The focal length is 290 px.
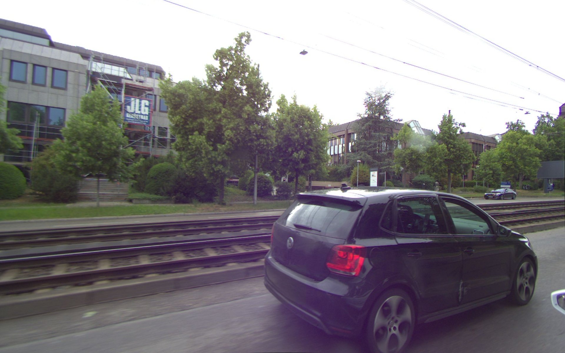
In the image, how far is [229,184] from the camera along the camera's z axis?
33.2 m

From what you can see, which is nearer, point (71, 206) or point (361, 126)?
point (71, 206)

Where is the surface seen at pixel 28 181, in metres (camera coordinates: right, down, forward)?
(-19.70, 0.19, 22.26)

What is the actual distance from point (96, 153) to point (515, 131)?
2555 inches

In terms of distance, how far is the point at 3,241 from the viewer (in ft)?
24.1

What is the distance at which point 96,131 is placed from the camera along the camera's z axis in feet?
51.7

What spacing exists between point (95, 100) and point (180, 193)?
8359mm

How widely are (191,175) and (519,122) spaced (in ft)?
201

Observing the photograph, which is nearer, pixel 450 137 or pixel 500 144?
pixel 450 137

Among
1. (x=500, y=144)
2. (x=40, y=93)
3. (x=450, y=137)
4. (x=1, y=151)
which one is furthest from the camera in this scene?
(x=500, y=144)

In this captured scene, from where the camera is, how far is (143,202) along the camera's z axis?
18778 millimetres

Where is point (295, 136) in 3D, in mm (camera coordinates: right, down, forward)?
(773, -3014, 21533)

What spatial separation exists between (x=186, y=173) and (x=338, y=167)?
111 feet

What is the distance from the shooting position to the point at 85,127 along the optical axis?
15190mm

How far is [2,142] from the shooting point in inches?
611

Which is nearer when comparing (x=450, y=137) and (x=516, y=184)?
(x=450, y=137)

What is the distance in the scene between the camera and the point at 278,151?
23051 mm

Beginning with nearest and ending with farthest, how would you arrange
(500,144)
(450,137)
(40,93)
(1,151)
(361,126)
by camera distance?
1. (1,151)
2. (40,93)
3. (450,137)
4. (361,126)
5. (500,144)

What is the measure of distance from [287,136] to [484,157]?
118 ft

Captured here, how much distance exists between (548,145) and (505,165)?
18.1 meters

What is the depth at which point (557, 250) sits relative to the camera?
6544mm

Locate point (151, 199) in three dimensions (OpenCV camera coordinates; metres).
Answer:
(-10.03, 1.48, 21.77)

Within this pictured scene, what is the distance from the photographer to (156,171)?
2304 cm
